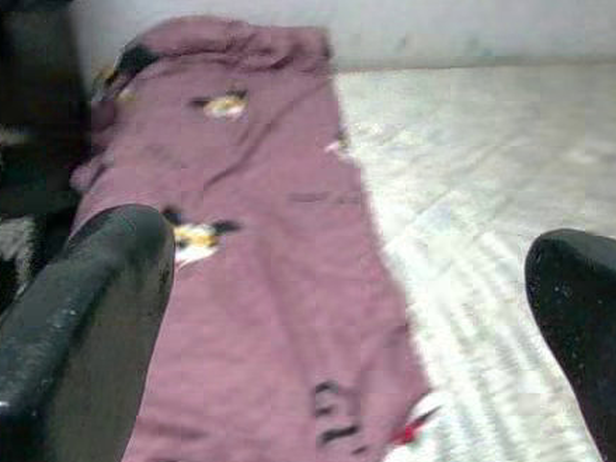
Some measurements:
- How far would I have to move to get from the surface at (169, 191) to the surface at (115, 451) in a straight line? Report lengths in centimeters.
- 81.4cm
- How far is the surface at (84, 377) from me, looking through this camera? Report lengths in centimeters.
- 6.8cm
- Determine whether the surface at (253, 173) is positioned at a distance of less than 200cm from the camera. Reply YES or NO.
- YES
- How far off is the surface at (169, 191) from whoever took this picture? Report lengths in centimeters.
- 86.9cm
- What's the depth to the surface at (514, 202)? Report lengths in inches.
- 34.3in
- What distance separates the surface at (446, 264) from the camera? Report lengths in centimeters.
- 74.0cm
